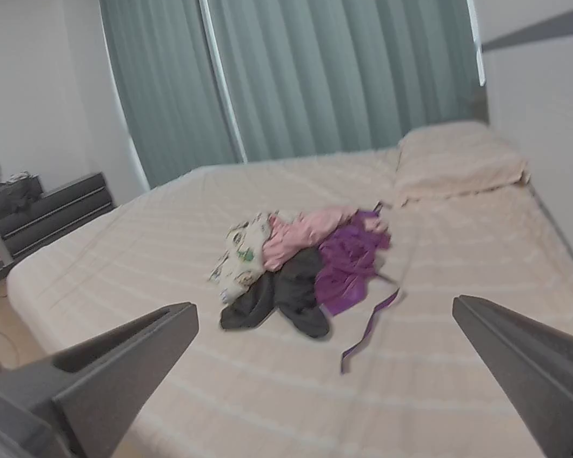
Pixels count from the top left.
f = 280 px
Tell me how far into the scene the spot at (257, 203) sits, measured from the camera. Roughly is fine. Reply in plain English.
That's 1147 mm.

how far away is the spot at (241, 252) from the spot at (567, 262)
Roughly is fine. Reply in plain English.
The distance is about 683 mm.

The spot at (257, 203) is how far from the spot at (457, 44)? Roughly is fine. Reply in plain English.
Around 1425 mm, point to point.

